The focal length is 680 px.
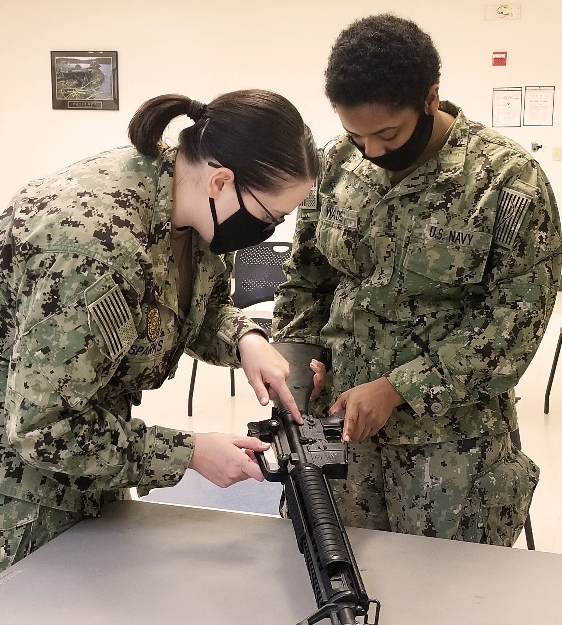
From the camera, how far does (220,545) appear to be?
1144mm

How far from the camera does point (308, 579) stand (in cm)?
104

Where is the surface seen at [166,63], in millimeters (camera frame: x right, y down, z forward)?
(-1093, -2372, 6438)

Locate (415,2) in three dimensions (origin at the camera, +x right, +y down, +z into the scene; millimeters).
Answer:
(1143, -2640, 5762)

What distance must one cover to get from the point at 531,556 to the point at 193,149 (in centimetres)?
88

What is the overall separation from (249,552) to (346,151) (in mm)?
917

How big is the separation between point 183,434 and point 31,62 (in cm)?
676

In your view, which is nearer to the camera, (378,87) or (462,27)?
(378,87)

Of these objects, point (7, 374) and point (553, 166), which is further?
point (553, 166)

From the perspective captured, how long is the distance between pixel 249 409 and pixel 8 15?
5241 millimetres

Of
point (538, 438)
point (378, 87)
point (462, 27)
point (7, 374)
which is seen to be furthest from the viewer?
point (462, 27)

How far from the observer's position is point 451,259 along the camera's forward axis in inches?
54.1

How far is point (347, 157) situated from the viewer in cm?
157

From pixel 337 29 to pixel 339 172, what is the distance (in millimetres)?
4995

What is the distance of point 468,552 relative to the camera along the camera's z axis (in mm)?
1130

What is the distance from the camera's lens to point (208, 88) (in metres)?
6.40

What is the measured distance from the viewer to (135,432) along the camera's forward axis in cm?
110

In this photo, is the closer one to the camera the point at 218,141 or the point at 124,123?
the point at 218,141

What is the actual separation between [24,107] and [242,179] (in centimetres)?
665

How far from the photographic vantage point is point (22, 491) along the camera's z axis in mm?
1081

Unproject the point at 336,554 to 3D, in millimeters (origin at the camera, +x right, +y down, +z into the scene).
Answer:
(73, 319, 891)

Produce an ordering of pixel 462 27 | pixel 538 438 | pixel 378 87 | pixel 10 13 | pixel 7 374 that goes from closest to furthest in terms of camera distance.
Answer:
pixel 7 374
pixel 378 87
pixel 538 438
pixel 462 27
pixel 10 13

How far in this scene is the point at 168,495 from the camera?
2.86 meters
